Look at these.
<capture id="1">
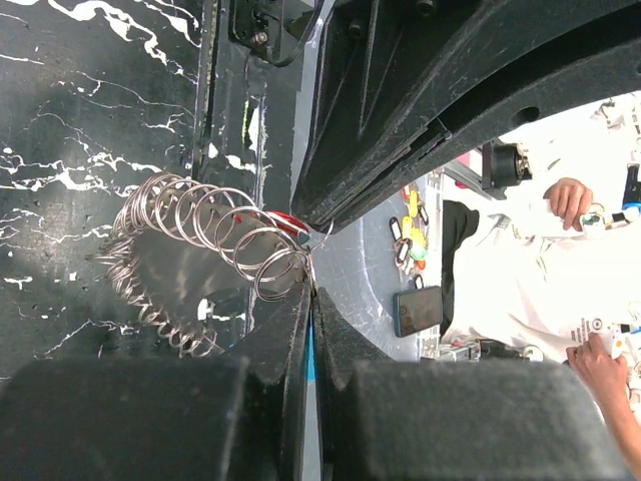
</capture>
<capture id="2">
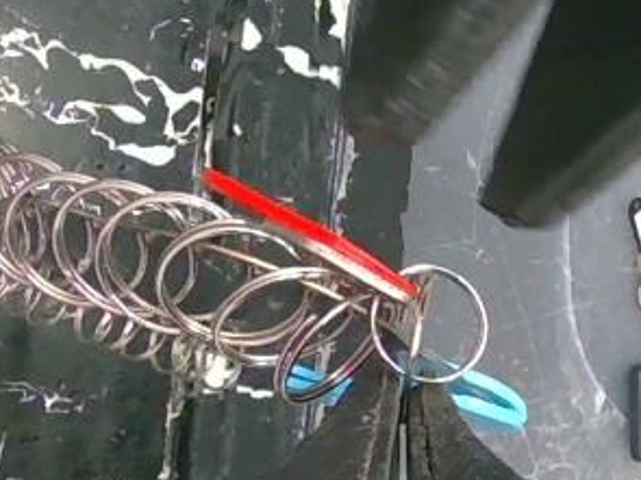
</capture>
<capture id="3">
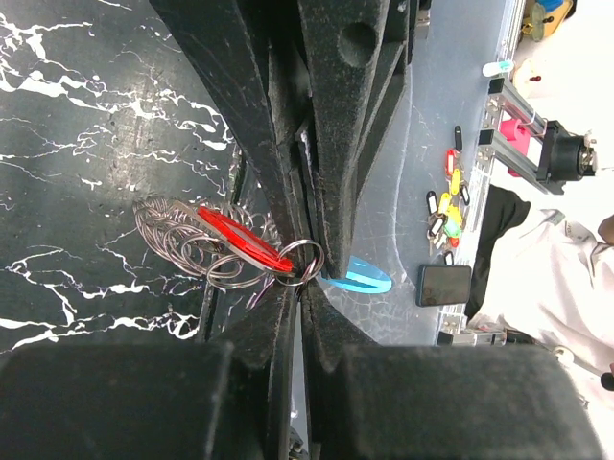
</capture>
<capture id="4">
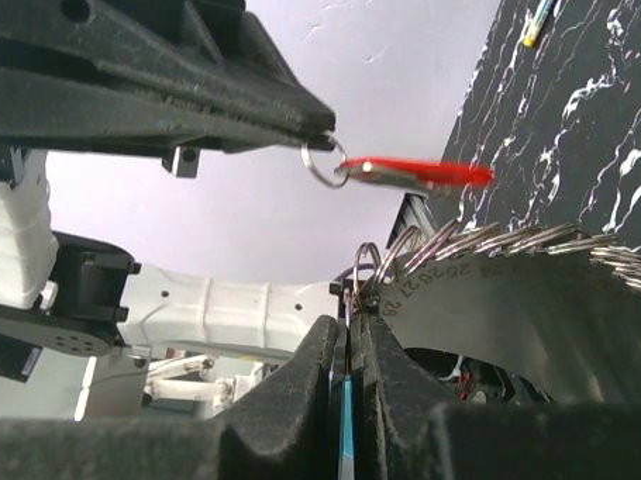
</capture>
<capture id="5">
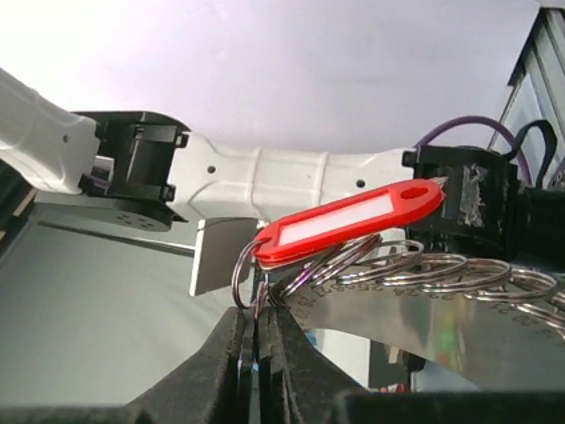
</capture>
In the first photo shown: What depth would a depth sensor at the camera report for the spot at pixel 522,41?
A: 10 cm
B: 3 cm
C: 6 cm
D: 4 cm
A
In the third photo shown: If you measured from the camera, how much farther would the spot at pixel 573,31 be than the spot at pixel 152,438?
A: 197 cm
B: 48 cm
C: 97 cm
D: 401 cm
A
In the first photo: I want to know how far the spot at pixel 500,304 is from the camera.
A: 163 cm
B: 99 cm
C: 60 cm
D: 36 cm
B
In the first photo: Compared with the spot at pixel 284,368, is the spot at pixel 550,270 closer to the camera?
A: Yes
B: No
B
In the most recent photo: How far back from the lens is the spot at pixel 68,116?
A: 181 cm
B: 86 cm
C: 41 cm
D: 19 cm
C
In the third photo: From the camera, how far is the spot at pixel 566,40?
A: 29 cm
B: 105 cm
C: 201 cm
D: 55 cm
C
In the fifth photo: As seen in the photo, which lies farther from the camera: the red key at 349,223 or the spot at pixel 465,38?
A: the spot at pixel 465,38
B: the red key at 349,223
A
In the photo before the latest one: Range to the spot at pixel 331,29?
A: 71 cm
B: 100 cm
A
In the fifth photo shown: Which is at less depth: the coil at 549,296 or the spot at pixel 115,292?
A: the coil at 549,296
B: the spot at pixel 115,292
A
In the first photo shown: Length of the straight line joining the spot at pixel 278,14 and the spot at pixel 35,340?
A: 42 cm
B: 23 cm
A
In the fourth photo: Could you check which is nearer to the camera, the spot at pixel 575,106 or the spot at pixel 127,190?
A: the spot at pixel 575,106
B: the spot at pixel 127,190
A
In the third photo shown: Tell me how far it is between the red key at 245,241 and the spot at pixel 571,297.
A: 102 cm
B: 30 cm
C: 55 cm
A
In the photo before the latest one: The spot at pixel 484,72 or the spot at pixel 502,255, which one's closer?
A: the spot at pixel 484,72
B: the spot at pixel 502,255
B
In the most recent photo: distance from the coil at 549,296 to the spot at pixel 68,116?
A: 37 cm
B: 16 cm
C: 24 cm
A
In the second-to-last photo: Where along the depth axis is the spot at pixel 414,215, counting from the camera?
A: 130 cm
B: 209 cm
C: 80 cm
C
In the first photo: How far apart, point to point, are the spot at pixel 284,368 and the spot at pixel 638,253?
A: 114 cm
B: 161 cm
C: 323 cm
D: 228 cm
A
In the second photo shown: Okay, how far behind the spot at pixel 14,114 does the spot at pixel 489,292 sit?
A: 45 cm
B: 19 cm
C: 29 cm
B
